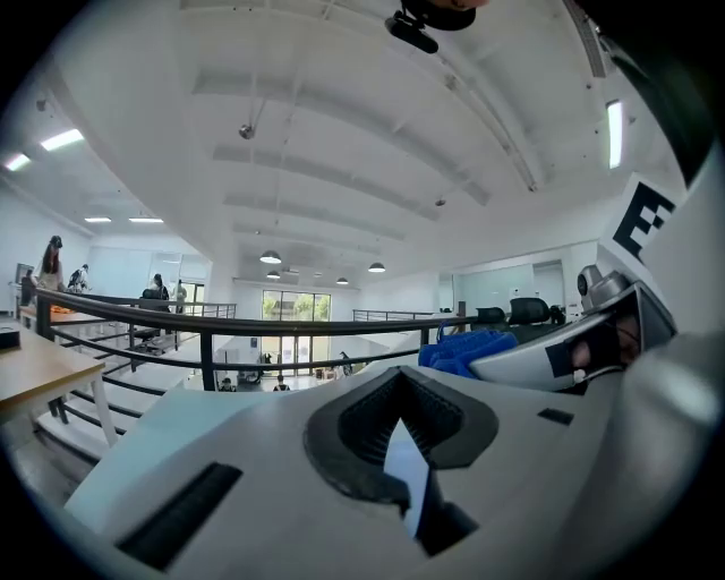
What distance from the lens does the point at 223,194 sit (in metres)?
3.324

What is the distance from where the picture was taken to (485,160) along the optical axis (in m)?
2.238

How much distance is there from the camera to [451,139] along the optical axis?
2.042 metres

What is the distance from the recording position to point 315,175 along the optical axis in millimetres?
3069

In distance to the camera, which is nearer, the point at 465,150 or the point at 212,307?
the point at 465,150

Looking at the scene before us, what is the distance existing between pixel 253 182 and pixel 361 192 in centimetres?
251.0

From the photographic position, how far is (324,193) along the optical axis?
378.1 centimetres

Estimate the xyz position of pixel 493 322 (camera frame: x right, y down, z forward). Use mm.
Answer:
(1418, 418, 1482)

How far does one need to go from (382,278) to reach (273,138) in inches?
212.67

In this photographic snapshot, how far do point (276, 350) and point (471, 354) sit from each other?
756.0 cm

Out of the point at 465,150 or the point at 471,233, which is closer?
the point at 465,150

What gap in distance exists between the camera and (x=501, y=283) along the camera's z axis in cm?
414.7

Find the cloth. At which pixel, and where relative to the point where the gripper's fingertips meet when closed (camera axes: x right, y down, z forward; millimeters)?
(467, 349), offset (84, 3, 14)

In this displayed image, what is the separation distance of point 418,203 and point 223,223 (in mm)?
5557

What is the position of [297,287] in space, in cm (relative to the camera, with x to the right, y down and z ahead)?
(-246.2, 18.6, 663.7)

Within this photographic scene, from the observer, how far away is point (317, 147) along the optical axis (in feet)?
8.344

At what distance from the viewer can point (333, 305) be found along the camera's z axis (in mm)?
7113

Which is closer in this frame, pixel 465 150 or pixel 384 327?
pixel 384 327
